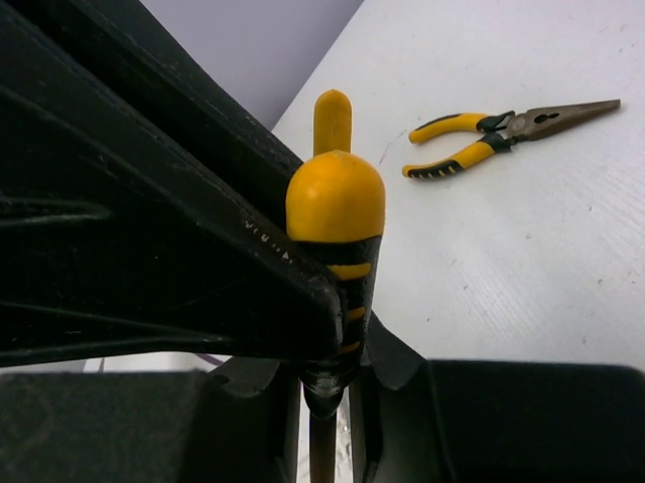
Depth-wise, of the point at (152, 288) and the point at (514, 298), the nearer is the point at (152, 288).
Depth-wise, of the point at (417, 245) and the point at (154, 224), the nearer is the point at (154, 224).
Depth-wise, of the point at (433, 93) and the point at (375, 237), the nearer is the point at (375, 237).
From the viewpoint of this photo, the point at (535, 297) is 25.2cm away.
